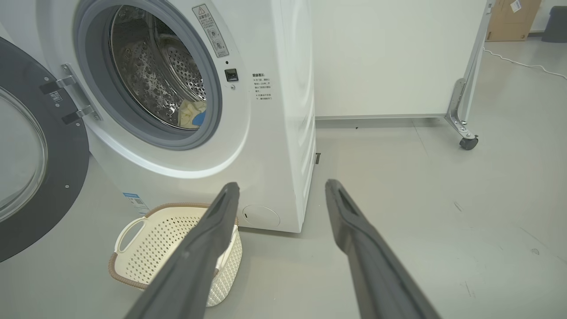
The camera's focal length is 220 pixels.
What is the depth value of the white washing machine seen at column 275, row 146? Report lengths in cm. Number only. 45.2
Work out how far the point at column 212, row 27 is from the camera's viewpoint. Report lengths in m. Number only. 0.354
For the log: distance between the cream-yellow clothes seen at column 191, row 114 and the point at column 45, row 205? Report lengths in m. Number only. 0.398
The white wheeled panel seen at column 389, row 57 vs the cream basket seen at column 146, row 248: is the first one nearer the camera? no
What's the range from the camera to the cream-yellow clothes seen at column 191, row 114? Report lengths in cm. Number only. 66.8
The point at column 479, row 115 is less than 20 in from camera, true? no
